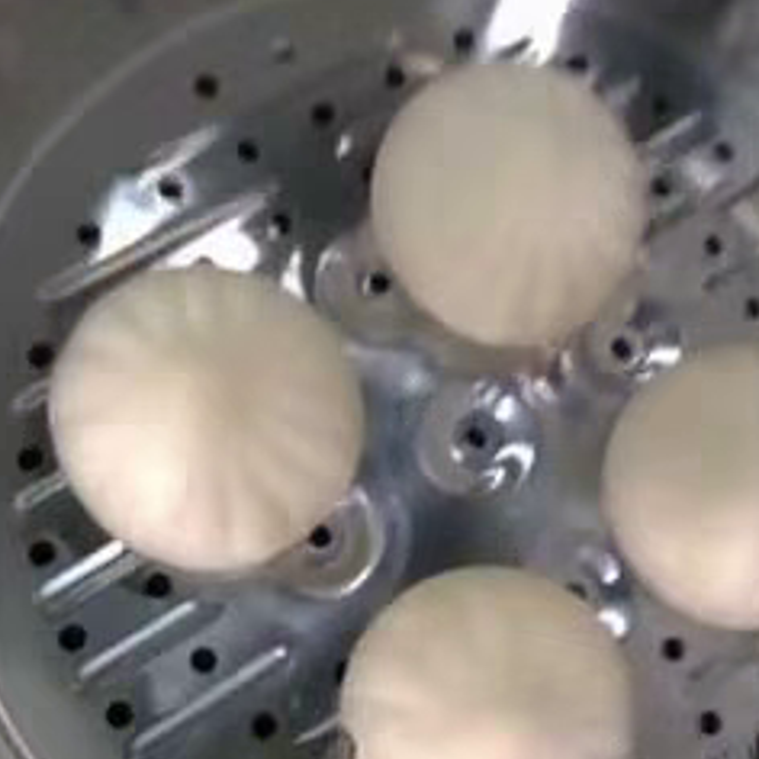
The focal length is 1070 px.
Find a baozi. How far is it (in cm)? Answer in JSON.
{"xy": [493, 709], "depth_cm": 24.4}
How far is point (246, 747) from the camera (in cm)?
27.7
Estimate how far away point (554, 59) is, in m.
0.316
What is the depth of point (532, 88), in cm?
27.7
